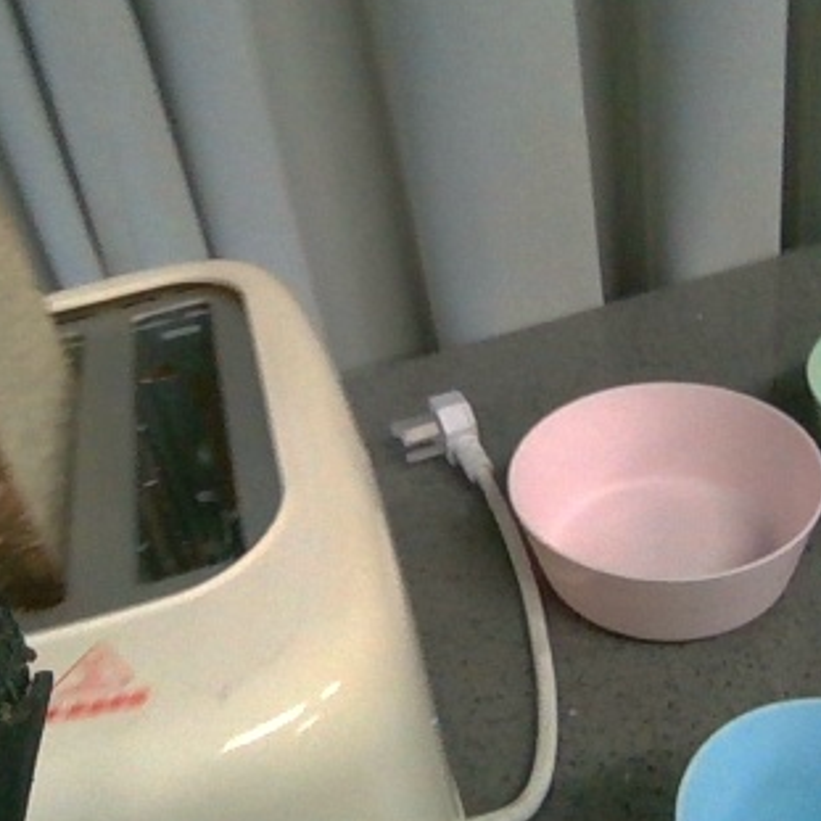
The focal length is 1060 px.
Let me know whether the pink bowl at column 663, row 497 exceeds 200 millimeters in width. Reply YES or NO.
NO.
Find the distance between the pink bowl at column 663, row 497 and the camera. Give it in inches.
Roughly 17.6 inches.
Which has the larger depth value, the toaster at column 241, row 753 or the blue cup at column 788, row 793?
The blue cup.
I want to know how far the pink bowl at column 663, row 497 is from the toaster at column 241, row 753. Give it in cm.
Roughly 29.8 centimeters.
